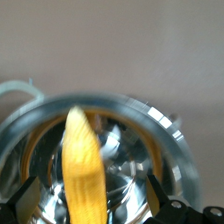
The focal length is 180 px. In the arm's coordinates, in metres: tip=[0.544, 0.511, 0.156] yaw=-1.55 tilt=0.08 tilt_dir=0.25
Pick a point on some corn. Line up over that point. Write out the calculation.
Corn: pixel (83, 167)
Spot straight below the gripper: (96, 164)
Error right in the image ≈ -0.013 m
Error up in the image ≈ -0.002 m
Image right, in the arm's axes = (cos(yaw), sin(yaw)) = (cos(-1.55), sin(-1.55)) = (0.021, -1.000)
Image up, in the arm's axes = (-sin(yaw), cos(yaw)) = (1.000, 0.021)
Move = error right × image right + error up × image up = -0.013 × (0.021, -1.000) + (-0.002) × (1.000, 0.021) = (-0.002, 0.013) m
New position = tip + move = (0.544, 0.511) + (-0.002, 0.013) = (0.542, 0.524) m
Distance to move = √((-0.002)² + 0.013²) = 0.013 m
Already lined up (within 0.02 m)? 0.013 < 0.02, so yes
